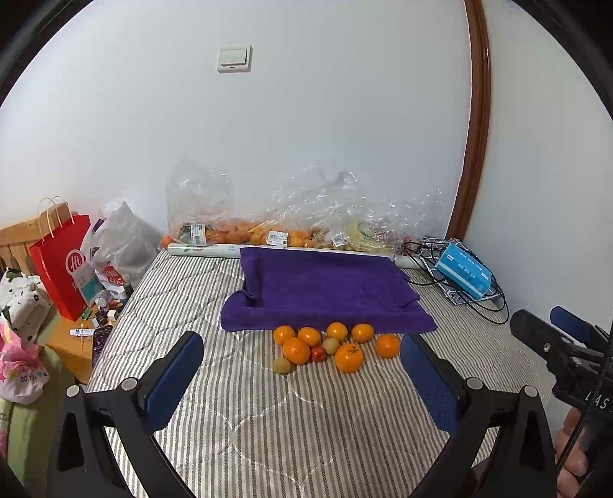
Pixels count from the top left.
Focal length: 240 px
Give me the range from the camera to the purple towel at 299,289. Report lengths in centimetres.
47.6 centimetres
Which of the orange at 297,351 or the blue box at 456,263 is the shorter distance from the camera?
the orange
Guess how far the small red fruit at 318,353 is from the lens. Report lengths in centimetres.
32.9 centimetres
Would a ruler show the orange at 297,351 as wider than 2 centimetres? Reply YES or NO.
YES
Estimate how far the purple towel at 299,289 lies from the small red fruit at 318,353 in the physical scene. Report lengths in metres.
0.170 metres
